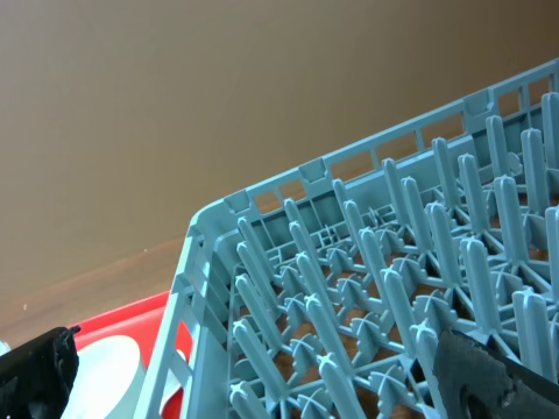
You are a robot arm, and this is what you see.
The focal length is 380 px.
camera-to-surface at [203, 58] distance (cm)	52.8
the surface at [211, 63] depth estimate (cm)	53.1
the surface at [117, 399] depth (from camera) (cm)	29.8
lens-to-surface at [150, 93] distance (cm)	54.7
